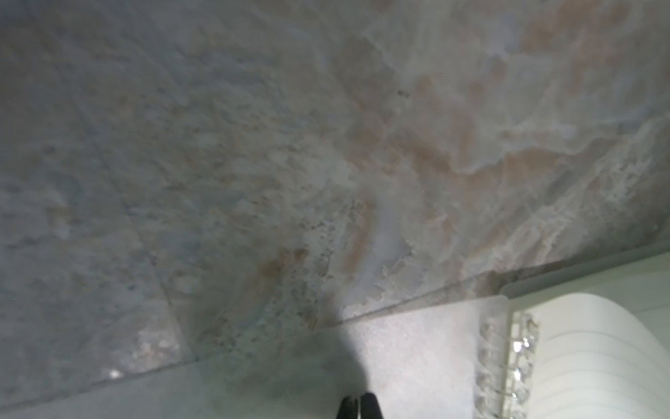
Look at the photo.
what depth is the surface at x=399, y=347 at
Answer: About 95 millimetres.
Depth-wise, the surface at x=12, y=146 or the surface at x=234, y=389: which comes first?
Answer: The surface at x=12, y=146.
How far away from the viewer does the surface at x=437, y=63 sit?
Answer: About 77 millimetres.
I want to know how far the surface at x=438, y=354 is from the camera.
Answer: About 98 millimetres.
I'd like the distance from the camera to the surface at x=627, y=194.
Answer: About 97 millimetres.
